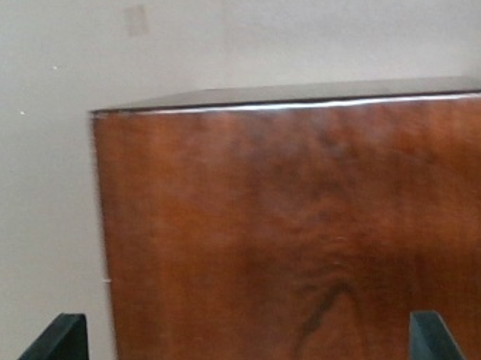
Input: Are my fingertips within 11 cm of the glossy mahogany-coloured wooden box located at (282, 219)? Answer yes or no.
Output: no
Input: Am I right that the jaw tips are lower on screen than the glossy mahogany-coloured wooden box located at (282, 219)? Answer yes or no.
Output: yes
